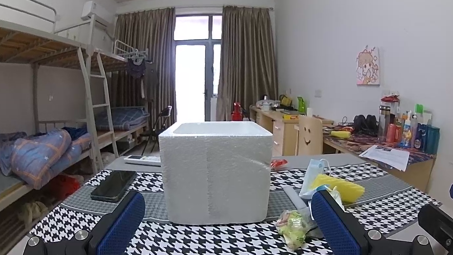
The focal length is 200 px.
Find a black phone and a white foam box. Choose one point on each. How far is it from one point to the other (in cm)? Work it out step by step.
Black phone: pixel (110, 191), depth ~ 40.0 cm
White foam box: pixel (216, 165), depth ~ 30.6 cm
Difference in the image plane ~ 26.9 cm
Depth difference = 40.0 - 30.6 = 9.4 cm
Total distance = sqrt(difference in the image plane**2 + depth difference**2) = sqrt(26.9**2 + 9.4**2) = 28.5 cm
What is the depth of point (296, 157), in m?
0.713
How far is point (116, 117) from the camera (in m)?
3.085
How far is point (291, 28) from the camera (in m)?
2.861
